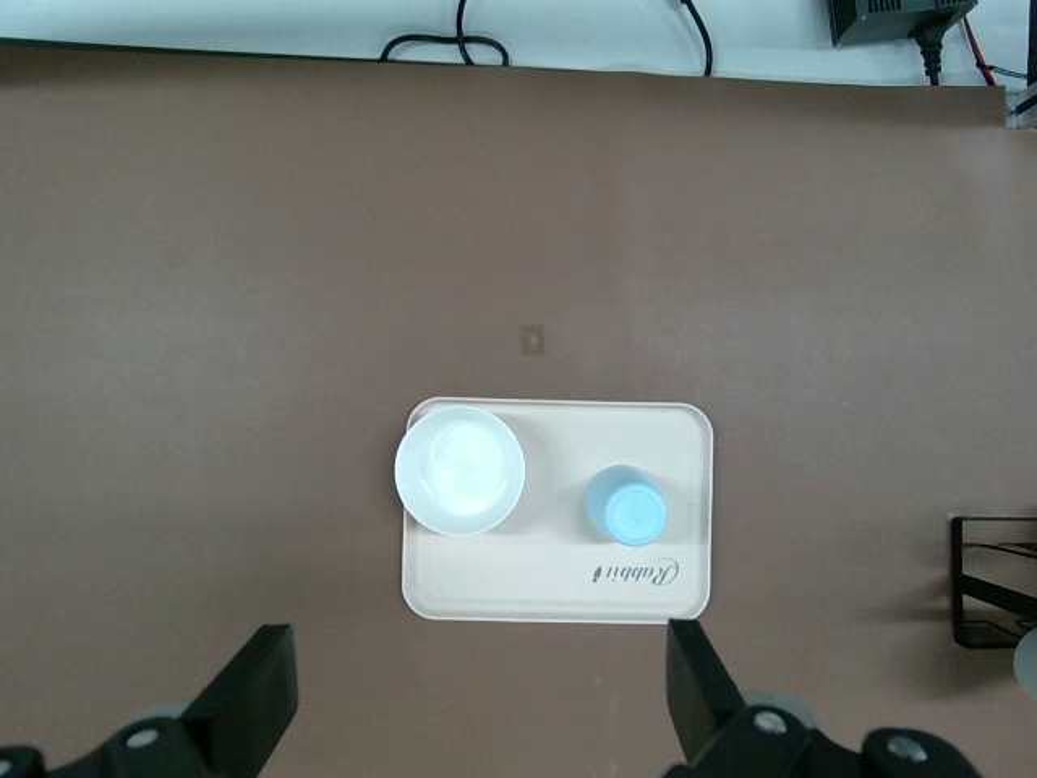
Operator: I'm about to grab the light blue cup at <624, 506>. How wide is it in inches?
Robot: 2.5
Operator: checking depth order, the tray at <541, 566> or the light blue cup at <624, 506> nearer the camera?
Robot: light blue cup
